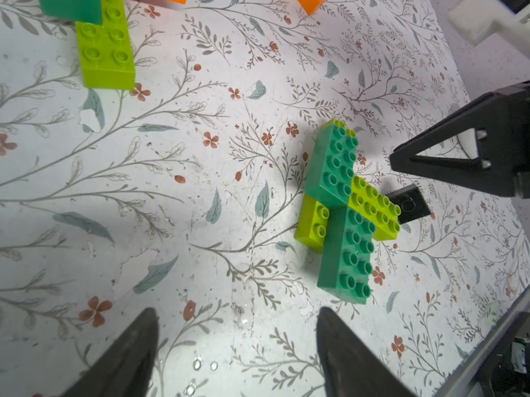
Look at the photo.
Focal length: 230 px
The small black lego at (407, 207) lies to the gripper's right.
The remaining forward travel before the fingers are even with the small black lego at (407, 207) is 16.1 centimeters.
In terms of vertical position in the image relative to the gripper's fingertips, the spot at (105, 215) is further up.
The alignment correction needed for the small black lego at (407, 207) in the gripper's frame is 18.9 centimeters to the right and 4.9 centimeters down.
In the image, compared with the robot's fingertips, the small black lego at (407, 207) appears higher.
